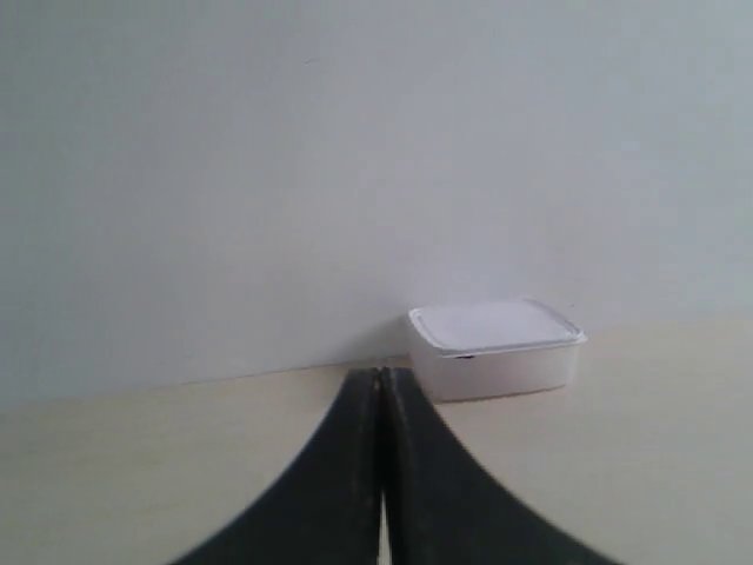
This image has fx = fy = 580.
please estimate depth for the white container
0.626 m.
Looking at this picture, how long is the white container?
0.195 m.
